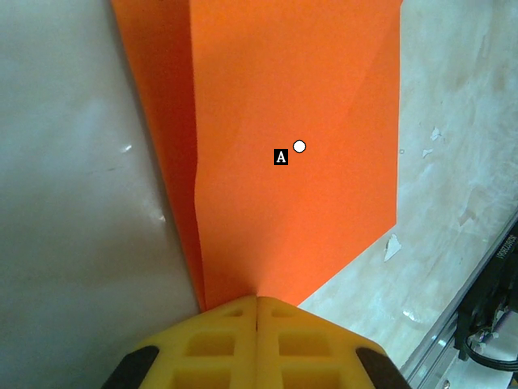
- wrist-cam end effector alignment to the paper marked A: Right 0.012 meters, up 0.046 meters
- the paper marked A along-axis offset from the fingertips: 0.014 meters
